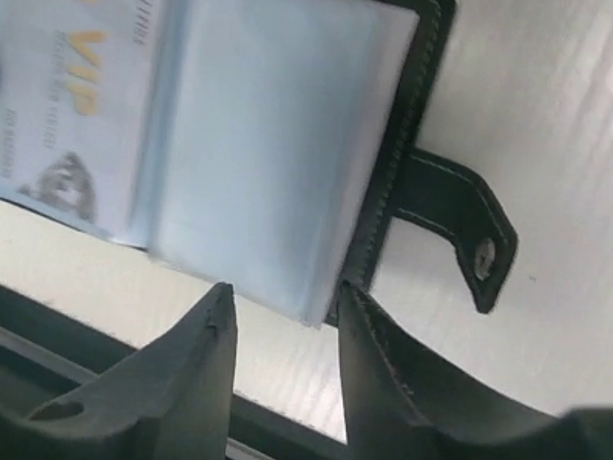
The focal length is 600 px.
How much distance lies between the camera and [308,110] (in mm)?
175

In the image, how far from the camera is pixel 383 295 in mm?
188

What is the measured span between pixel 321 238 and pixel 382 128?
3.9 cm

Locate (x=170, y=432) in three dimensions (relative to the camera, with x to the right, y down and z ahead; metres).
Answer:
(-0.015, 0.022, 0.065)

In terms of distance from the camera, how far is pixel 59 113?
0.194m

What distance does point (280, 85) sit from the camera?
0.574ft

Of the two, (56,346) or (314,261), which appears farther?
(56,346)

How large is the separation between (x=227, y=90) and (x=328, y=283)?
0.067m

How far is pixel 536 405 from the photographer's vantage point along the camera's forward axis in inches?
7.26

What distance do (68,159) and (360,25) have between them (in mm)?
106

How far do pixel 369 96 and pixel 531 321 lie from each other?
8.0cm

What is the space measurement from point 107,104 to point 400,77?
0.091 m

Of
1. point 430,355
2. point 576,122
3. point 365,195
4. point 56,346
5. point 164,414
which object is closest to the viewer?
point 164,414

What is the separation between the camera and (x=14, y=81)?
194mm

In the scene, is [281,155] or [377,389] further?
[281,155]

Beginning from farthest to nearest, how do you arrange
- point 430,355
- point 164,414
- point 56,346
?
point 56,346
point 430,355
point 164,414

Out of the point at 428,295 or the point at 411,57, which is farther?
the point at 428,295

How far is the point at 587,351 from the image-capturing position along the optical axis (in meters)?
0.174

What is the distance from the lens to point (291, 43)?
170 millimetres

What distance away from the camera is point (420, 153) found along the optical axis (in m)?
0.169

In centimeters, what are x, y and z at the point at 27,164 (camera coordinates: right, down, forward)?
(-9.7, -2.3, 20.5)

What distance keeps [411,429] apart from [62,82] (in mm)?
169

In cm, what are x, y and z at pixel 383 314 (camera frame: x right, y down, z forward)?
(1.5, 1.6, 11.9)
